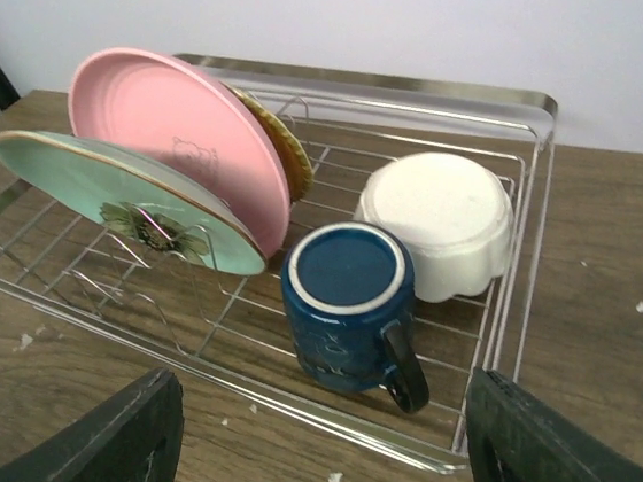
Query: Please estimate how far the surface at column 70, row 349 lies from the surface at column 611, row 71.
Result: 55.1 centimetres
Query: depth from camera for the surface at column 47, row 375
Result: 37.4 centimetres
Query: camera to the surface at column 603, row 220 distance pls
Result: 41.8 centimetres
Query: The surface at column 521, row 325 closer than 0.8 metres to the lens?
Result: yes
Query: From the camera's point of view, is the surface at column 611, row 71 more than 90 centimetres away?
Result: no
